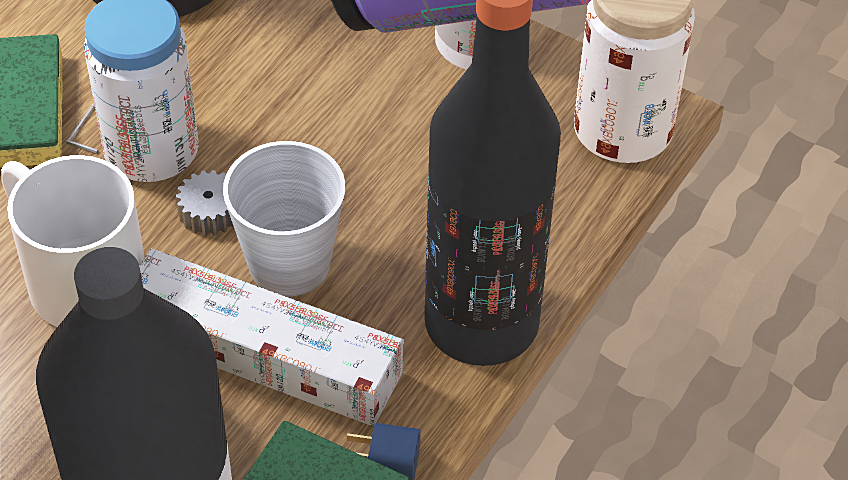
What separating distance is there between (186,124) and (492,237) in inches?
10.80

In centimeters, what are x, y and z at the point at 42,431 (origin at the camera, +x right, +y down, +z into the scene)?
(-23.9, 12.0, 114.3)

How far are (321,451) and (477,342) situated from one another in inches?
4.99

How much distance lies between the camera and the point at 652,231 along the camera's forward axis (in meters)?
2.43

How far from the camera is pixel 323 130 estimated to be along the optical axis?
130.1 centimetres

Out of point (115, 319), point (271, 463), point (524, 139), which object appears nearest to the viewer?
point (115, 319)

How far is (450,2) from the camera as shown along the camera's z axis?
1.07 m

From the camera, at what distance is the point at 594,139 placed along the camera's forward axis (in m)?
1.27

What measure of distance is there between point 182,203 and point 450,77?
229mm

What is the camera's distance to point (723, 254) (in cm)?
240.8

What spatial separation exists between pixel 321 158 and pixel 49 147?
209 mm

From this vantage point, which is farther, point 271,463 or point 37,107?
point 37,107

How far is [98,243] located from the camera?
3.702 feet

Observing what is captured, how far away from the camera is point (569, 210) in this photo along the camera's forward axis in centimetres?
126.0

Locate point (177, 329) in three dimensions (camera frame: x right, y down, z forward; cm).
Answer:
(-11.8, 4.3, 87.3)

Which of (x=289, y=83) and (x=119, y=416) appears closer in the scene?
(x=119, y=416)

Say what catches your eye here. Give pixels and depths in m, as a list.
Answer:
- cup (285,203): 1.221 m
- bottle (130,382): 0.855 m

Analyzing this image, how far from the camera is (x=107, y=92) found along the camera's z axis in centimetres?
119.7
